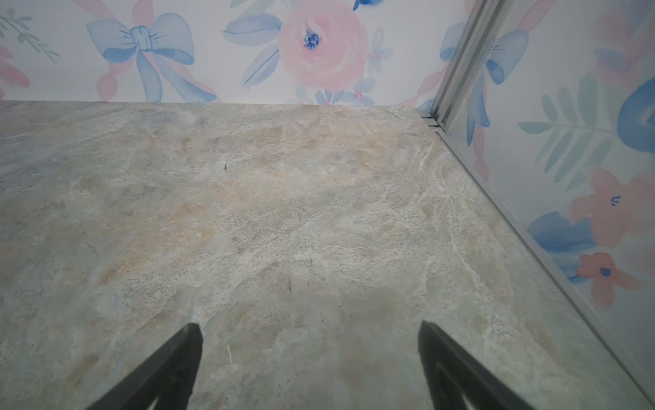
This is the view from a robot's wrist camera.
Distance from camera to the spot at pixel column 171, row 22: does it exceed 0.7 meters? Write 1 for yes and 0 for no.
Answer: 0
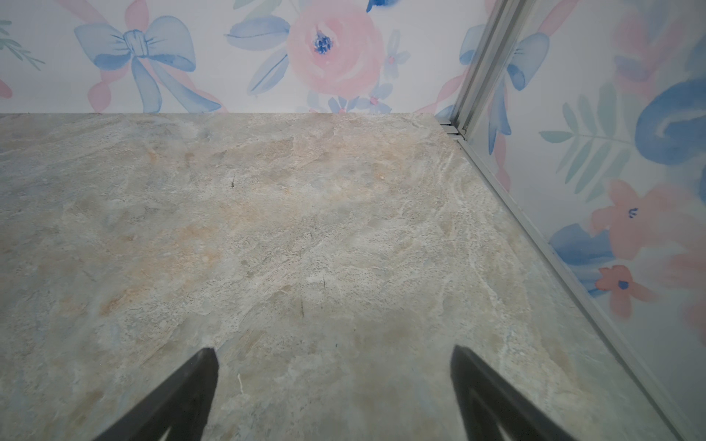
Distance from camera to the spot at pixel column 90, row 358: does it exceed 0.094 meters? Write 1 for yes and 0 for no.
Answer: 1
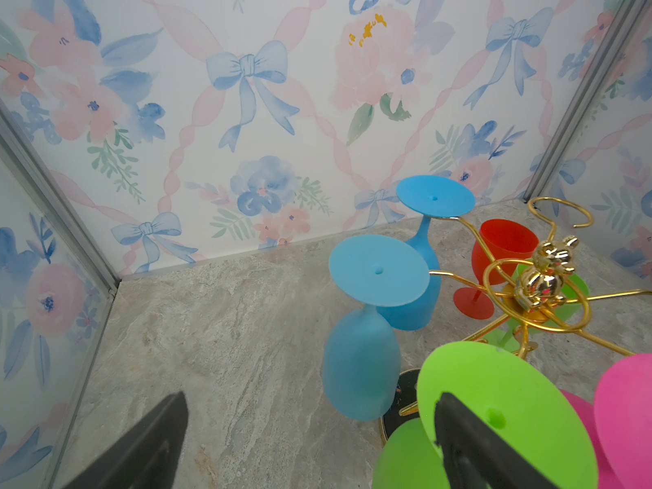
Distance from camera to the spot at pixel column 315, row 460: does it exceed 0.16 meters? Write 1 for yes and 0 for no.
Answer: 1
